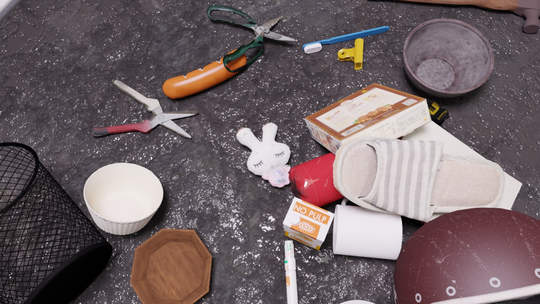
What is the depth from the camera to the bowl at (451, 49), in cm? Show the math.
Edge pixels: (403, 57), (494, 57)
Real span across the view ~ 15.7 cm
Span in the image = 494 - 403 = 91 px
Focal length ~ 390 px
Depth = focal length * real span / span in the image = 390 * 15.7 / 91 = 67.3 cm
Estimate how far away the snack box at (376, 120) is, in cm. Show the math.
Edge pixels: (308, 129), (426, 100)
Real span across the view ~ 19.3 cm
Span in the image = sqrt((426 - 308)**2 + (129 - 100)**2) = 122 px
Depth = focal length * real span / span in the image = 390 * 19.3 / 122 = 61.7 cm
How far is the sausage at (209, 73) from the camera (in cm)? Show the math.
Edge pixels: (163, 93), (246, 60)
Real span across the view ~ 16.4 cm
Span in the image = sqrt((246 - 163)**2 + (93 - 60)**2) = 89 px
Depth = focal length * real span / span in the image = 390 * 16.4 / 89 = 71.9 cm
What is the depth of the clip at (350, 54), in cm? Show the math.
Edge pixels: (357, 38), (357, 70)
Real span across the view ~ 5.9 cm
Span in the image = 70 - 38 = 32 px
Depth = focal length * real span / span in the image = 390 * 5.9 / 32 = 71.9 cm
